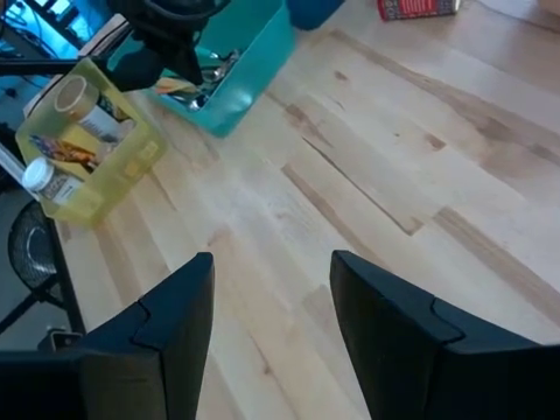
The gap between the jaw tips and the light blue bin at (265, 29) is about 40.7 centimeters.
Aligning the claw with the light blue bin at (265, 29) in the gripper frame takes 1.5 centimeters to the right and 9.5 centimeters up.
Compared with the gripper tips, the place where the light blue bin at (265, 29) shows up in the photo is higher.
